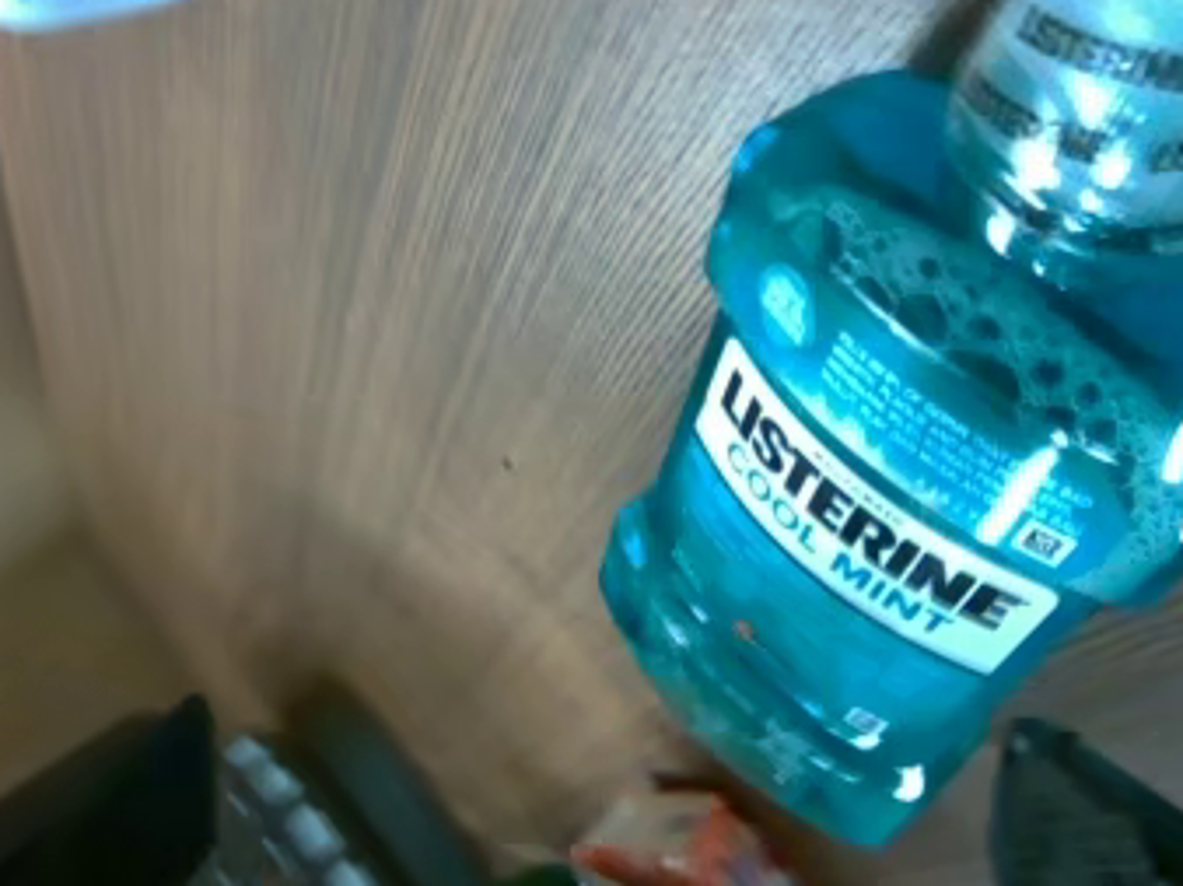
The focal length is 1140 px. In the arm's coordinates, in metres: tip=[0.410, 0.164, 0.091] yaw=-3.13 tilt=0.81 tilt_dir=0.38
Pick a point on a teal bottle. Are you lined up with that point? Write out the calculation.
Teal bottle: pixel (999, 376)
Spot straight below the gripper: (971, 409)
Gap right in the picture ~ 0.001 m
Gap up in the picture ~ 0.004 m
Picture right, in the arm's axes = (cos(yaw), sin(yaw)) = (cos(-3.13), sin(-3.13)) = (-1.000, -0.012)
Picture up, in the arm's axes = (-sin(yaw), cos(yaw)) = (0.012, -1.000)
Move = gap right * picture right + gap up * picture up = 0.001 * (-1.000, -0.012) + 0.004 * (0.012, -1.000) = (-0.001, -0.004) m
Target = tip + move = (0.410, 0.164) + (-0.001, -0.004) = (0.409, 0.160) m
Distance to move = sqrt((-0.001)**2 + (-0.004)**2) = 0.004 m
Lined up (within 0.02 m)? 0.004 < 0.02, so yes
